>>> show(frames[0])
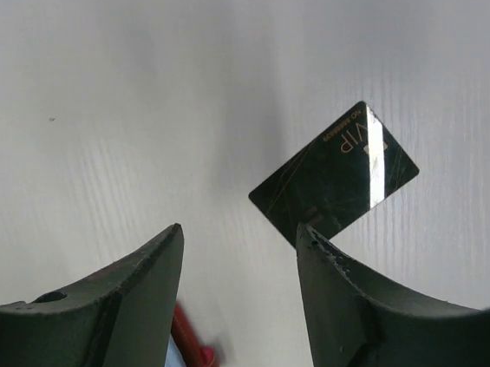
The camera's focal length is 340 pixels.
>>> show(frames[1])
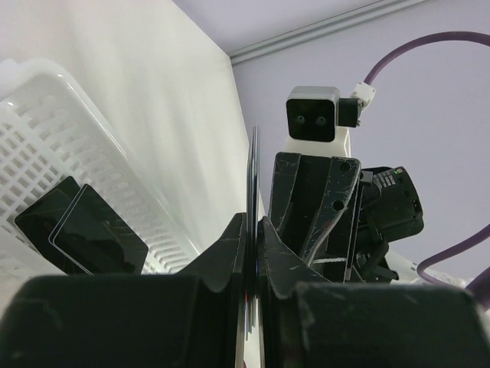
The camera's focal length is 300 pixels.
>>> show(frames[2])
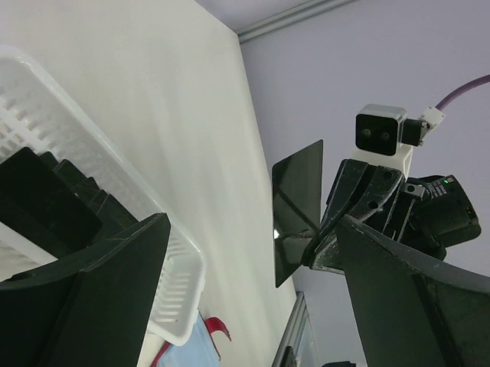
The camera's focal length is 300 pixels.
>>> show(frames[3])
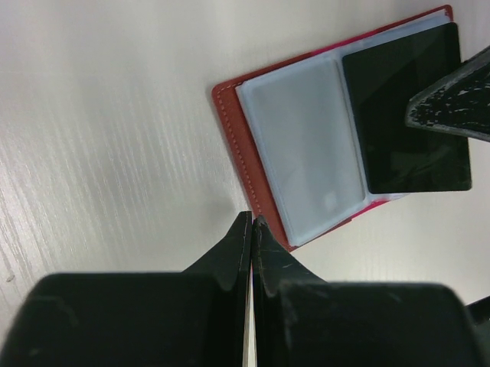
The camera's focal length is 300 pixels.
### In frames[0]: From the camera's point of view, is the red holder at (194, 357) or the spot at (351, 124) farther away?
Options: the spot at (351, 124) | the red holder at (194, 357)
the red holder at (194, 357)

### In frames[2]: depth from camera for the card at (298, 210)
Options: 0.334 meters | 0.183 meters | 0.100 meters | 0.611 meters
0.183 meters

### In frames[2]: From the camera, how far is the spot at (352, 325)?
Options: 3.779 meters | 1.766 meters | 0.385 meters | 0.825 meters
0.825 meters

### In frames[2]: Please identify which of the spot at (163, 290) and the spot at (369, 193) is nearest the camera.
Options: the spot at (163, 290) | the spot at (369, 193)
the spot at (369, 193)

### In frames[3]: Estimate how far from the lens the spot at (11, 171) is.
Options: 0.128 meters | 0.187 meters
0.128 meters

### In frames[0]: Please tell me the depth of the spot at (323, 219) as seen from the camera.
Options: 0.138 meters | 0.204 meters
0.204 meters

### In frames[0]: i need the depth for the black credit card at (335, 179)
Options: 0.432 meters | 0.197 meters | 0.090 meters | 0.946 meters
0.197 meters

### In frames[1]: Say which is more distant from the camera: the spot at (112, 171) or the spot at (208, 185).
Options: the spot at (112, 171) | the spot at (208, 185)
the spot at (208, 185)

